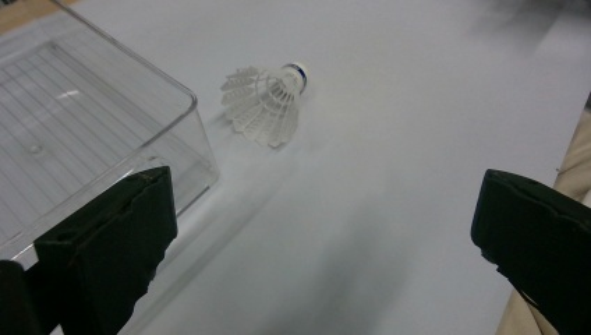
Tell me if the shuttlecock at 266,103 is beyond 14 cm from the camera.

yes

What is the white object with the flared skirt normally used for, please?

Playing badminton

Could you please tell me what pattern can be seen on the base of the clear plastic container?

Parallel lines

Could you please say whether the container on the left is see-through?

Yes, the container on the left is see-through.

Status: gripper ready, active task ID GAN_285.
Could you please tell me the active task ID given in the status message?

The active task ID is GAN_285.

